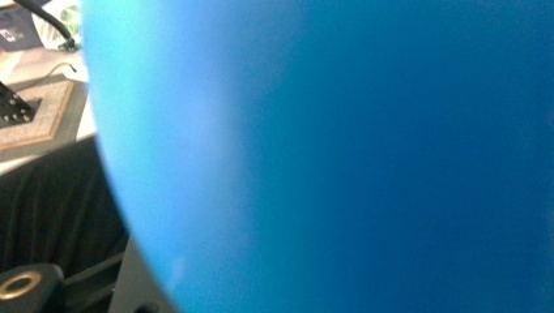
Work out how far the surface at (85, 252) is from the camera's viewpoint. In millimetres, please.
389 millimetres

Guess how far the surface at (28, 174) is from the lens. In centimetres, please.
35.4 centimetres

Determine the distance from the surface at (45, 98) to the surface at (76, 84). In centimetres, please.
16.1 centimetres

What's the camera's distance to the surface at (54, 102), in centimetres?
141.4 centimetres

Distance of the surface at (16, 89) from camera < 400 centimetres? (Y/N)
Y

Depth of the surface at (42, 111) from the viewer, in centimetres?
137.9 centimetres

